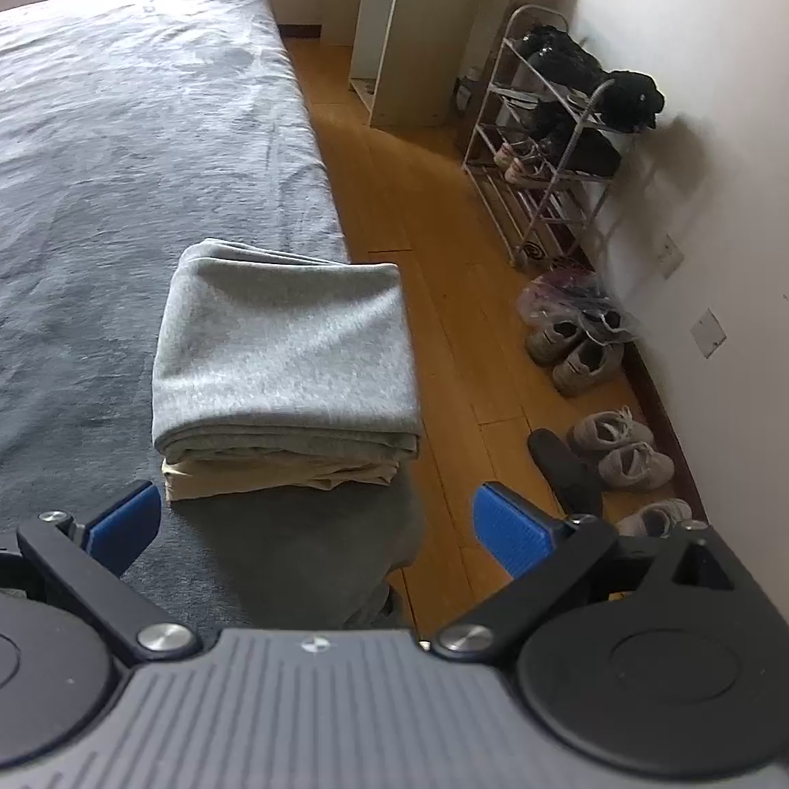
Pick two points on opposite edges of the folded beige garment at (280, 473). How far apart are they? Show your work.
Physical size ~ 20.1 cm
Endpoints: (165, 481), (399, 465)
Size in the image = sqrt((399 - 165)**2 + (481 - 465)**2) = 235 px
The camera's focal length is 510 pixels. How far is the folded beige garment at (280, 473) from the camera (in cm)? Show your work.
Depth = focal length * physical size / size in the image = 510 * 20.1 / 235 = 43.6 cm
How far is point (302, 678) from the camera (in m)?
0.051
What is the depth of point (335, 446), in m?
0.402
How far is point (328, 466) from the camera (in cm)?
41.8
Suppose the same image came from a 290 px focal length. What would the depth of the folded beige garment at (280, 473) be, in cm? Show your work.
Depth = focal length * physical size / size in the image = 290 * 20.1 / 235 = 24.8 cm
